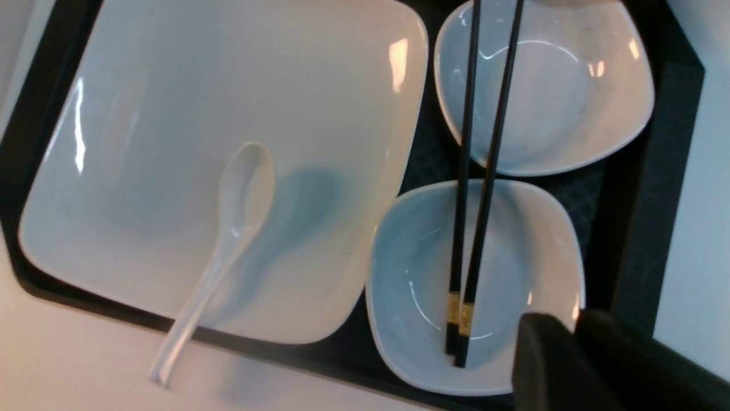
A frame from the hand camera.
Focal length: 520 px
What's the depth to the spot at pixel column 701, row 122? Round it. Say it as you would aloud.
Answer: Thirty-five centimetres
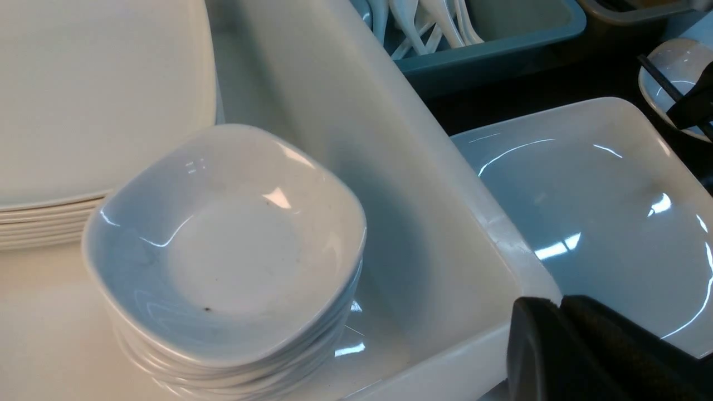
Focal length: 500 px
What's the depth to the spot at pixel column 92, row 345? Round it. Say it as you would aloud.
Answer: Thirty-four centimetres
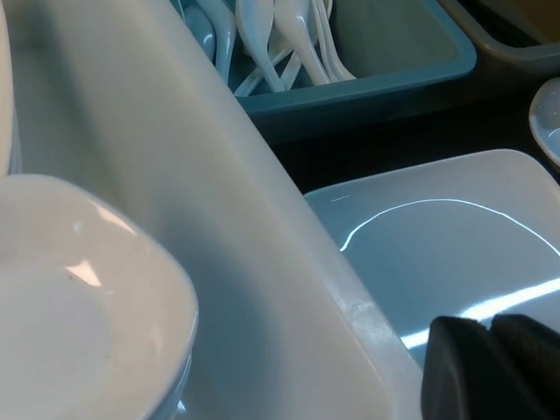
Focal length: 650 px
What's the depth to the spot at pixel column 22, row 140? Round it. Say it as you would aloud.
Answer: Forty-five centimetres
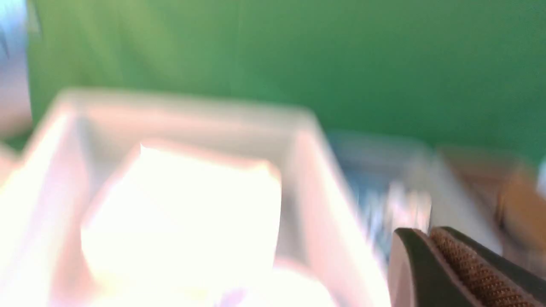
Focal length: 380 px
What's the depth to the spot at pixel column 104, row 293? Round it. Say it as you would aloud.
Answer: Forty-five centimetres
